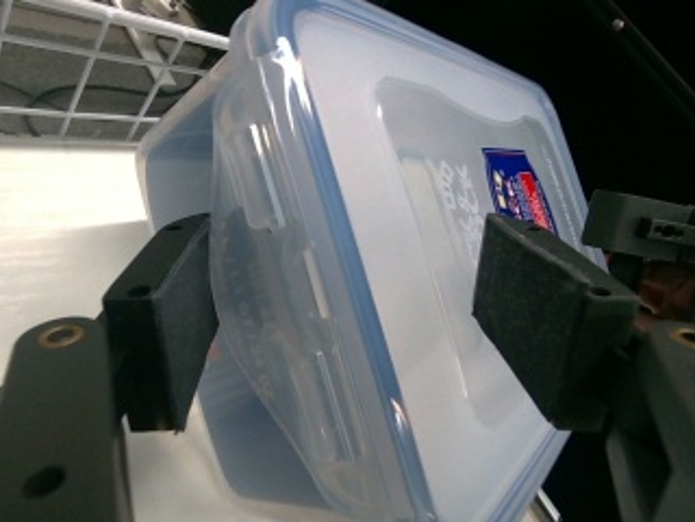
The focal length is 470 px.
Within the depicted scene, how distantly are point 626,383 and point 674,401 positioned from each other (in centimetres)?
1.6

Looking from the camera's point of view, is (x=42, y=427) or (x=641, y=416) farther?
(x=641, y=416)

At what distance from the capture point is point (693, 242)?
0.698 feet

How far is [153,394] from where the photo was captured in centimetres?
8.2

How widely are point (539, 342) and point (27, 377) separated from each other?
0.291 feet

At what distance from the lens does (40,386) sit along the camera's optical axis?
2.41 inches

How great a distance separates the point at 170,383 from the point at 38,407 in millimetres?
27

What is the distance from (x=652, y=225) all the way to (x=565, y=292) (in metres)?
0.149

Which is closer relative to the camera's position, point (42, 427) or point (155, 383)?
point (42, 427)

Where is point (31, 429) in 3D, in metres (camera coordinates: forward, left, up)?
(0.054, 0.038, -0.020)

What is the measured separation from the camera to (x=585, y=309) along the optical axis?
0.081m

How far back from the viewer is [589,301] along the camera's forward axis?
0.264 ft

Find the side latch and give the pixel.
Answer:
(276, 270)

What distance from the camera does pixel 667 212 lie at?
207 millimetres

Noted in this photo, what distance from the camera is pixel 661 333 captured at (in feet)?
0.251

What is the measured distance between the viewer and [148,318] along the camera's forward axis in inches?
3.09

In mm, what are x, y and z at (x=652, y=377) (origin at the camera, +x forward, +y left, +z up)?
(71, -44, -17)
